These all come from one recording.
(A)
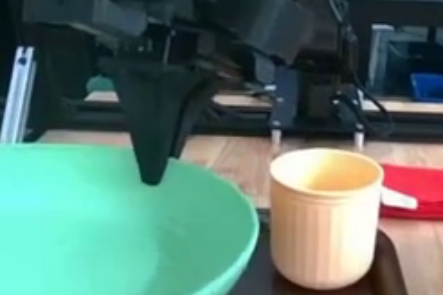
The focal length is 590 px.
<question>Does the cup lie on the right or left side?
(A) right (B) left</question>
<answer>(A) right</answer>
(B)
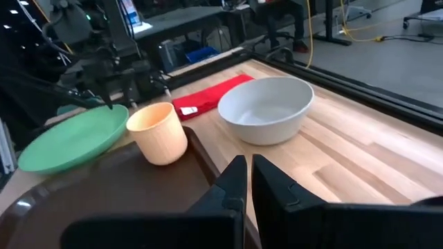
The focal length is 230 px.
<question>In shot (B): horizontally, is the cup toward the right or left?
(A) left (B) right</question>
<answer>(A) left</answer>
